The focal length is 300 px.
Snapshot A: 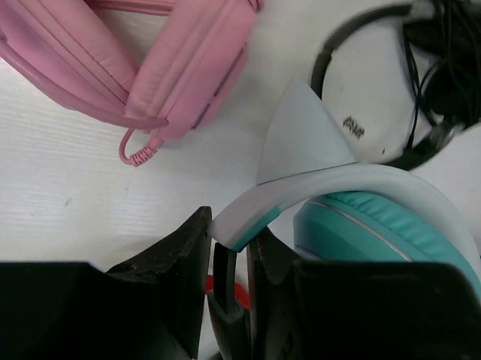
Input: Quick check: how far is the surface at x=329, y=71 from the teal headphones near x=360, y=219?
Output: From the surface at x=329, y=71 to the teal headphones near x=360, y=219 it is 0.192 m.
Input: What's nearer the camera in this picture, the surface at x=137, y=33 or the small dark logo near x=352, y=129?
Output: Of the surface at x=137, y=33 and the small dark logo near x=352, y=129, the shallower in depth is the surface at x=137, y=33.
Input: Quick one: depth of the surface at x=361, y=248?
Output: The distance between the lens and the surface at x=361, y=248 is 0.118 m.
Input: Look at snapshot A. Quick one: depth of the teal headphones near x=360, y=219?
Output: Seen from the camera, the teal headphones near x=360, y=219 lies at a depth of 0.122 m.
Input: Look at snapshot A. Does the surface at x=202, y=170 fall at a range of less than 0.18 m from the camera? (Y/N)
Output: N
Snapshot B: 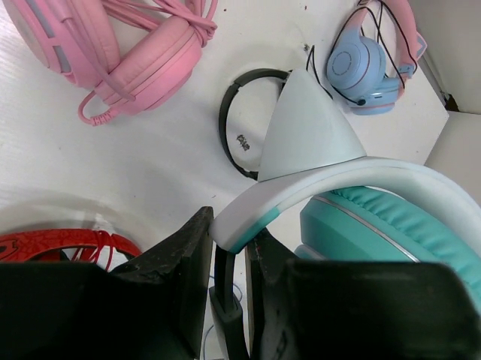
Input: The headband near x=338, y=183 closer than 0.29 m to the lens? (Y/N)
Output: Y
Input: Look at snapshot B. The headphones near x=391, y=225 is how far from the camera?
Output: Looking through the camera, the headphones near x=391, y=225 is about 0.122 m away.
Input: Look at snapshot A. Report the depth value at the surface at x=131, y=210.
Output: The surface at x=131, y=210 is at a depth of 0.268 m.
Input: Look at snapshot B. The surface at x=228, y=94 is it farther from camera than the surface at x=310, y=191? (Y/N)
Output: Y
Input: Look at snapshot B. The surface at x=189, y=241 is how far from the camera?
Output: From where the picture was taken, the surface at x=189, y=241 is about 0.101 m away.
